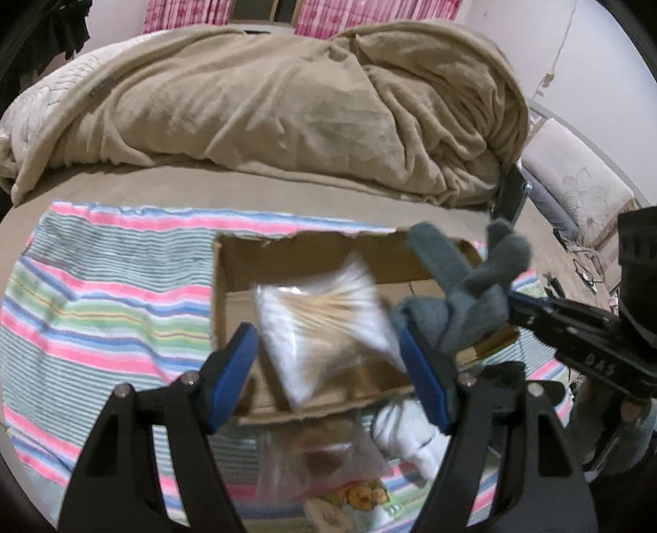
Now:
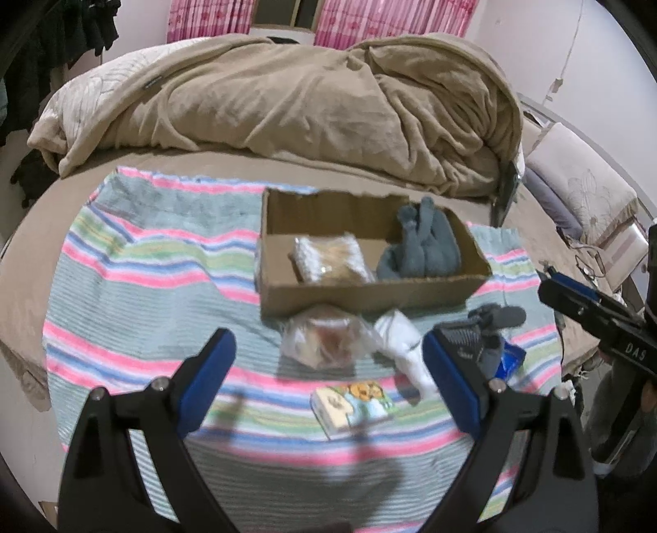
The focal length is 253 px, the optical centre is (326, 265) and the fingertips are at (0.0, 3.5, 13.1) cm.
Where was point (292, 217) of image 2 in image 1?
[259, 264]
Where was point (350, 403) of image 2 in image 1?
[349, 517]
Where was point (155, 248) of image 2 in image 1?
[95, 314]
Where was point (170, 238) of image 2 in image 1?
[112, 297]
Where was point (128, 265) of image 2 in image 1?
[69, 336]
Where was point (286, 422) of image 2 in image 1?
[275, 530]
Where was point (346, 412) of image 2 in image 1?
[345, 529]
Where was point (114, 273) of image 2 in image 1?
[56, 347]
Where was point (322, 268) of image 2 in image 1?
[304, 345]
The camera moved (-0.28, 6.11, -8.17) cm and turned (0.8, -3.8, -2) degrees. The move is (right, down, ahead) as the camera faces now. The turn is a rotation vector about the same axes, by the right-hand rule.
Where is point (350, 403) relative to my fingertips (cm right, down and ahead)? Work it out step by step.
Same point in image 1: (349, 517)
Lens distortion: too large to triangulate
Estimated depth: about 18.2 cm
Right of the camera: about 1.9 cm
Down from the camera: about 11.2 cm
From the fingertips = (right, down, depth) - fingertips = (1.9, 11.2, 18.2) - (0.0, 3.5, 13.1) = (1.9, 7.7, 5.1) cm
Would closing now pinch that exact spot? no
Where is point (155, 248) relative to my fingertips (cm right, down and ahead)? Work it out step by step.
Same point in image 1: (95, 314)
Lens distortion: too large to triangulate
Estimated depth: about 25.3 cm
Right of the camera: about -20.6 cm
Down from the camera: about -2.0 cm
From the fingertips = (right, down, depth) - fingertips = (-20.6, -2.0, 25.3) - (0.0, 3.5, 13.1) = (-20.6, -5.5, 12.2) cm
Would closing now pinch that exact spot? no
